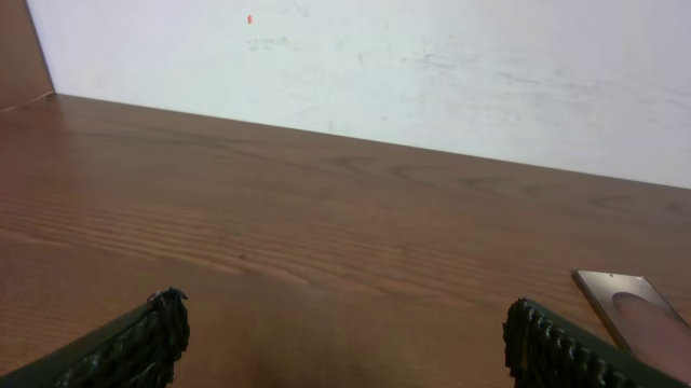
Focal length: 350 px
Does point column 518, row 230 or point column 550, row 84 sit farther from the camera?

Point column 550, row 84.

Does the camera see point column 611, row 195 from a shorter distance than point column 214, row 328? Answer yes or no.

No.

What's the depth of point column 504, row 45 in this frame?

0.518 meters.

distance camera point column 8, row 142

0.465 meters.

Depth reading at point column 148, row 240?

0.344 meters.

